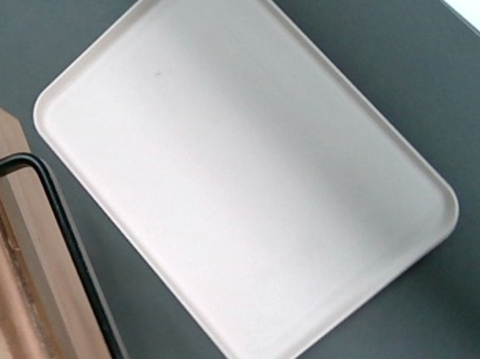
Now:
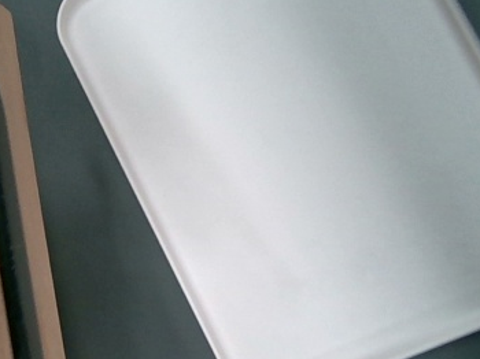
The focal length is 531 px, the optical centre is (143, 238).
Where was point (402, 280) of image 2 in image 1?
[339, 250]
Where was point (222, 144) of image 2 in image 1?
[182, 183]
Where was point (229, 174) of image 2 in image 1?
[192, 204]
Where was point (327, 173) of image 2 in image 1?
[264, 186]
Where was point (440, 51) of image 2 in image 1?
[319, 82]
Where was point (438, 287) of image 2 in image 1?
[366, 249]
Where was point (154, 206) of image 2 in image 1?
[140, 242]
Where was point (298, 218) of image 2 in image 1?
[252, 224]
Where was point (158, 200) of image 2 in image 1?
[143, 237]
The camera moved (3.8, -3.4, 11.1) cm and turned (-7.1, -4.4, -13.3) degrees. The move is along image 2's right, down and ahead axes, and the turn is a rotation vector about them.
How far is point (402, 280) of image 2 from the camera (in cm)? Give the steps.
In image 1: (339, 250)
Lens distortion: small
With the camera's turn undone = (339, 250) rotated by (7.1, 4.4, 13.3) degrees = (386, 235)
Disparity in y = 235 - 280 = -45 px
Pixels from centre = 235 - 238 = -3 px
Depth = (focal length * move down - pixels from centre * move ahead) / disparity = (531 * (-3.4) - (-3) * 11.1) / (-45) = (-1805.4 - (-33.3)) / (-45) = -1772.1 / (-45) = 39.4 cm
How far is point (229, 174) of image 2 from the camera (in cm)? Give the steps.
In image 1: (192, 204)
Lens distortion: small
With the camera's turn undone = (192, 204) rotated by (7.1, 4.4, 13.3) degrees = (249, 154)
Disparity in x = 249 - 229 = 20 px
Pixels from centre = 249 - 143 = 106 px
Depth = (focal length * move right - pixels from centre * move ahead) / disparity = (531 * 3.8 - 106 * 11.1) / 20 = (2017.8 - 1176.6) / 20 = 841.2 / 20 = 42.1 cm
